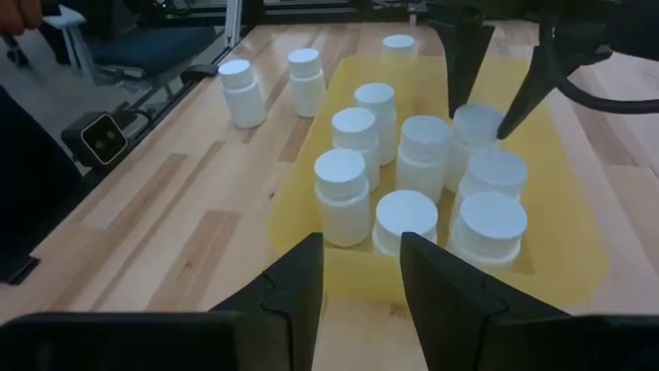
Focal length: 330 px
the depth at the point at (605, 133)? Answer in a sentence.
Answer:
In camera coordinates, the point at (605, 133) has a depth of 13.2 in.
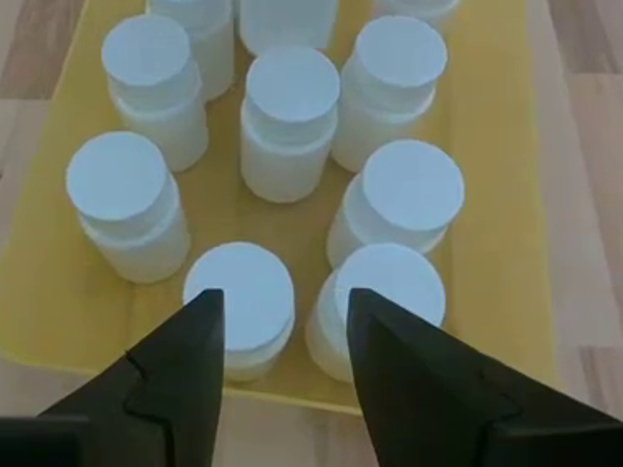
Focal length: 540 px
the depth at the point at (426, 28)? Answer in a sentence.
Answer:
In camera coordinates, the point at (426, 28) has a depth of 8.7 in.
